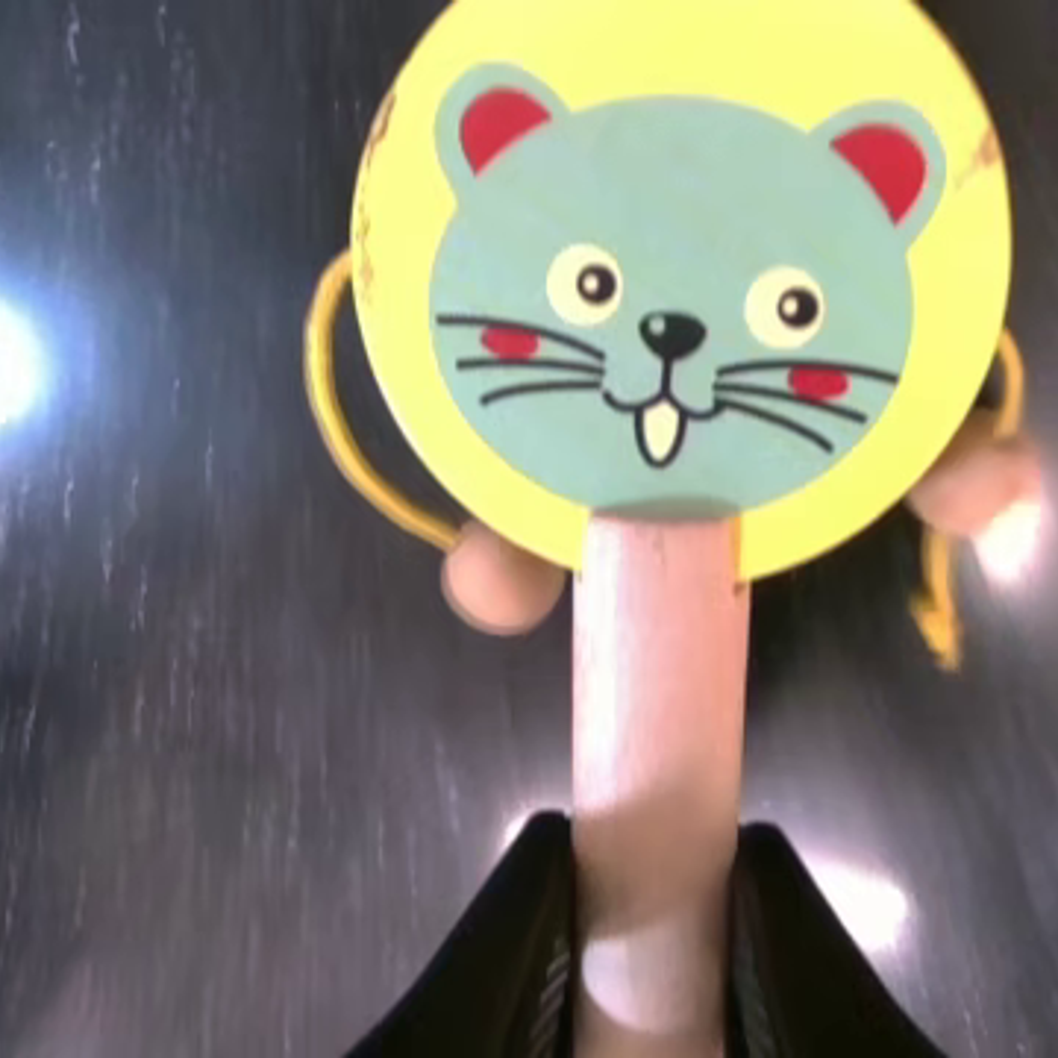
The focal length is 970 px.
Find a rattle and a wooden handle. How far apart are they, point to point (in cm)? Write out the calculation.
Rattle: pixel (674, 265), depth ≈ 7.2 cm
Wooden handle: pixel (659, 601), depth ≈ 7.7 cm
Offset in the image plane ≈ 2.5 cm
Depth offset = 7.7 - 7.2 = 0.5 cm
Distance = √(offset in the image plane² + depth offset²) = √(2.5² + 0.5²) = 2.5 cm
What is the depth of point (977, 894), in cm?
12.1
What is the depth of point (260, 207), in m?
0.093
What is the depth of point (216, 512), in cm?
10.8
